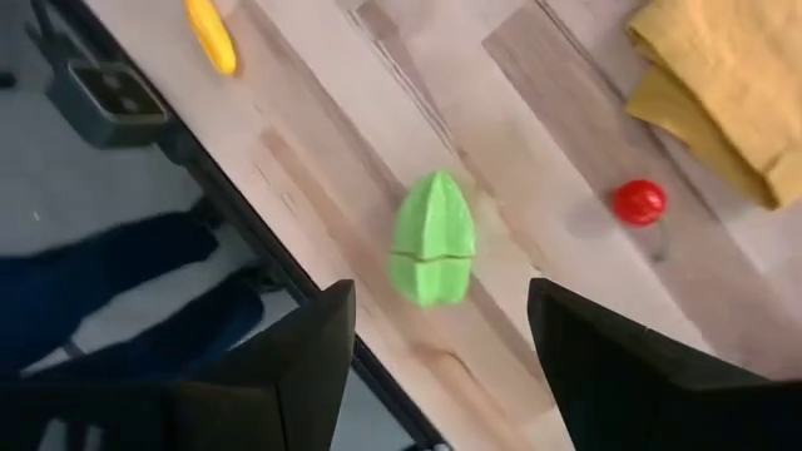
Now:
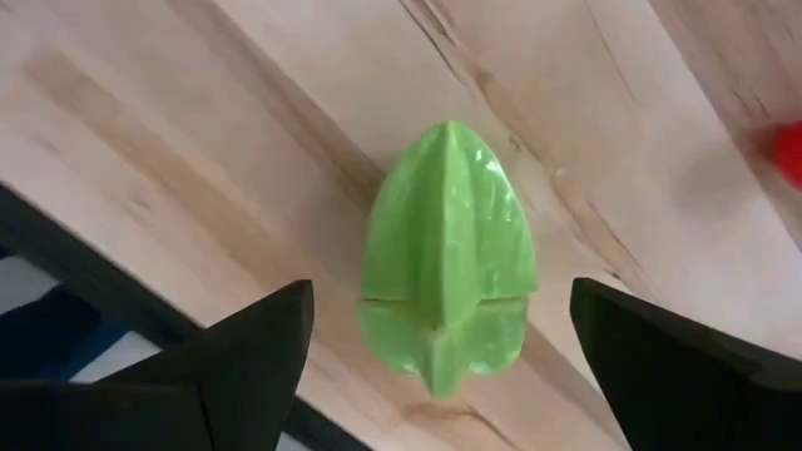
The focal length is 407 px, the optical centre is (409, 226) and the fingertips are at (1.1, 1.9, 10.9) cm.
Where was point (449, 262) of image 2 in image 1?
[427, 232]
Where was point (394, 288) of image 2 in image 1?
[404, 245]
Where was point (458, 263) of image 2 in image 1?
[432, 234]
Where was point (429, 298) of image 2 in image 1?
[419, 246]
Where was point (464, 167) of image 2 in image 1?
[441, 189]
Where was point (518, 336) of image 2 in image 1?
[463, 278]
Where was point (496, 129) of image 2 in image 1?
[468, 178]
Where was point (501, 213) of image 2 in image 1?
[458, 212]
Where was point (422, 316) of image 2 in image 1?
[416, 255]
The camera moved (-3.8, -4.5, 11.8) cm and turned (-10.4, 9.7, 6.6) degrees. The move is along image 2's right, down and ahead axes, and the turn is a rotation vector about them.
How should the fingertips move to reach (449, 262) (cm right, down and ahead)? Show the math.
In image 1: (427, 232)
Lens distortion: small
With the camera's turn undone = (427, 232) rotated by (10.4, -9.7, -6.6) degrees = (354, 159)
Disparity in y = 159 - 262 = -103 px
Pixels from centre = 159 - 226 = -67 px
Depth = (focal length * move down - pixels from centre * move ahead) / disparity = (407 * (-4.5) - (-67) * 11.8) / (-103) = (-1831.5 - (-790.6)) / (-103) = -1040.9 / (-103) = 10.1 cm
Right of the camera = (x - centre x) * depth / focal length = (449 - 409) * 10.1 / 407 = 1.0 cm
Down from the camera = (y - centre y) * depth / focal length = (262 - 226) * 10.1 / 407 = 0.9 cm
Offset = (right, down, depth) - fingertips = (1.0, 0.9, 10.1) - (1.1, 1.9, 10.9) = (-0.1, -1.0, -0.8) cm
Between the fingers? maybe
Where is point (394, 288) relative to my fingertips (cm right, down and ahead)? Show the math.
In image 1: (404, 245)
Lens distortion: small
With the camera's turn undone = (404, 245) rotated by (10.4, -9.7, -6.6) degrees = (332, 175)
Disparity in y = 175 - 288 = -113 px
Pixels from centre = 175 - 226 = -51 px
Depth = (focal length * move down - pixels from centre * move ahead) / disparity = (407 * (-4.5) - (-51) * 11.8) / (-113) = (-1831.5 - (-601.8)) / (-113) = -1229.7 / (-113) = 10.9 cm
Right of the camera = (x - centre x) * depth / focal length = (394 - 409) * 10.9 / 407 = -0.4 cm
Down from the camera = (y - centre y) * depth / focal length = (288 - 226) * 10.9 / 407 = 1.7 cm
Offset = (right, down, depth) - fingertips = (-0.4, 1.7, 10.9) - (1.1, 1.9, 10.9) = (-1.5, -0.2, 0.0) cm
Between the fingers? yes
